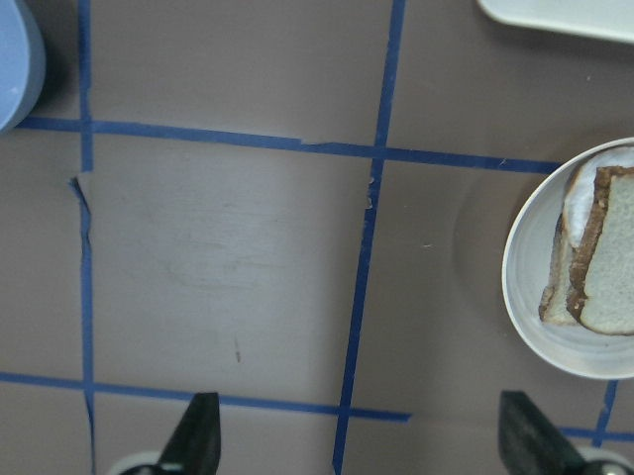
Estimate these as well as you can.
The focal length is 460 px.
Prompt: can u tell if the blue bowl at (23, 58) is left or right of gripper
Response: The blue bowl at (23, 58)? left.

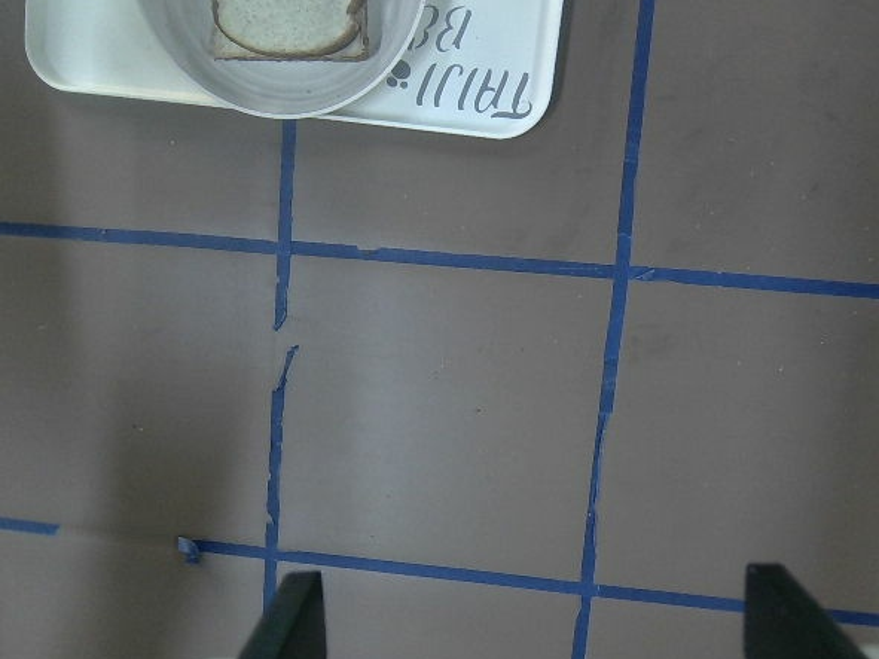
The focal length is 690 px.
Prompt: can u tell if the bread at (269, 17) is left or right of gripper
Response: The bread at (269, 17)? left.

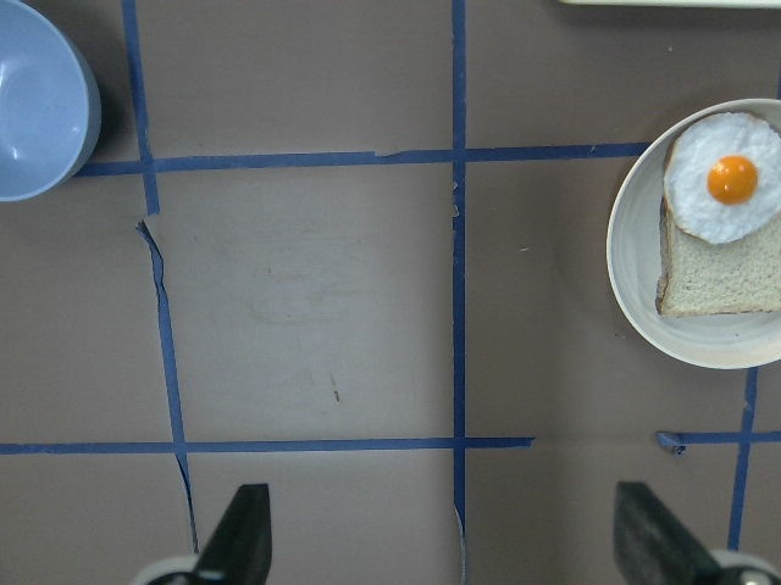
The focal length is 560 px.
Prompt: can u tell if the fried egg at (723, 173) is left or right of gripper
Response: The fried egg at (723, 173)? right.

